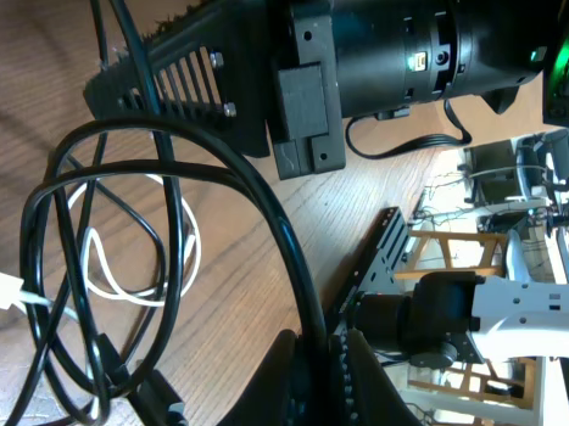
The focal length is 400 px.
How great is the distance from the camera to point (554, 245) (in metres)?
2.646

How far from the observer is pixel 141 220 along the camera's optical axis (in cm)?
29.9

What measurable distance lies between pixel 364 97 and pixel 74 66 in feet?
0.692

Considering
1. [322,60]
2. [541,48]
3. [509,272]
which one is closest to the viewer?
[322,60]

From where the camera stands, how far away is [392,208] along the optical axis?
60.1 cm

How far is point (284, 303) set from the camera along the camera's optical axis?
0.410m

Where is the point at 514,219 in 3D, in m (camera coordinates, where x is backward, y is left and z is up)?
(-2.838, -1.745, -0.051)

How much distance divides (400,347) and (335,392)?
345 millimetres

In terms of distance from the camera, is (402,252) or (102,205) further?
(402,252)

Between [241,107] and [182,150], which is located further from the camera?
[182,150]

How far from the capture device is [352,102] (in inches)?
6.61

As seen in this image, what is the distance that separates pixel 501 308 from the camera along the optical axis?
32.7 cm

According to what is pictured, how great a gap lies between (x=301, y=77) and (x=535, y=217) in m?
3.209

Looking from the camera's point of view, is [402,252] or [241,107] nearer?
[241,107]

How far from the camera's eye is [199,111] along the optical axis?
0.546 feet

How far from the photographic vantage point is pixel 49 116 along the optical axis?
26.2cm

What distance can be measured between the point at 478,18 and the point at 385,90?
0.151 feet

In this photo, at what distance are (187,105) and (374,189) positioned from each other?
0.454m

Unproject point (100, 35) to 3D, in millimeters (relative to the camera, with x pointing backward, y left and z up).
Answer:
(-291, 129, 126)

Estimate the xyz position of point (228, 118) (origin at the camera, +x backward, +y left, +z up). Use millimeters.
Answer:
(-165, 23, 39)

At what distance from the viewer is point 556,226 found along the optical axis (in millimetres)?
2719

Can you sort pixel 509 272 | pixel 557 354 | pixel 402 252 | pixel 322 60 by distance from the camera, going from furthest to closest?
pixel 509 272, pixel 402 252, pixel 557 354, pixel 322 60
